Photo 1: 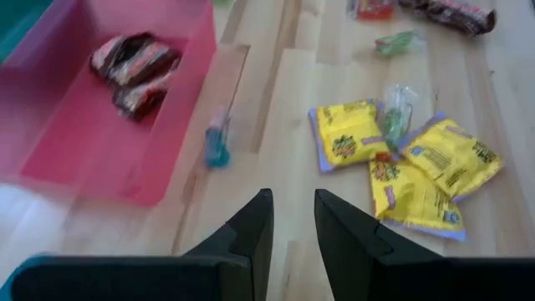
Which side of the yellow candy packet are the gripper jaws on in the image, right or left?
left
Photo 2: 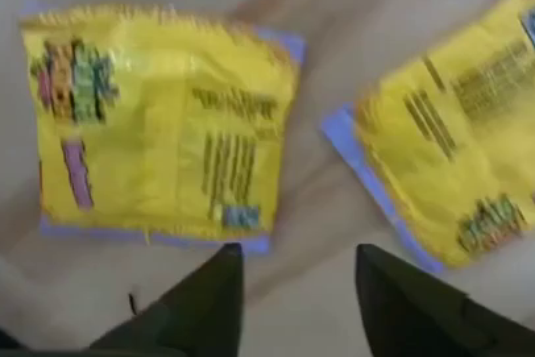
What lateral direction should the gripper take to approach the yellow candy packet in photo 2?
left
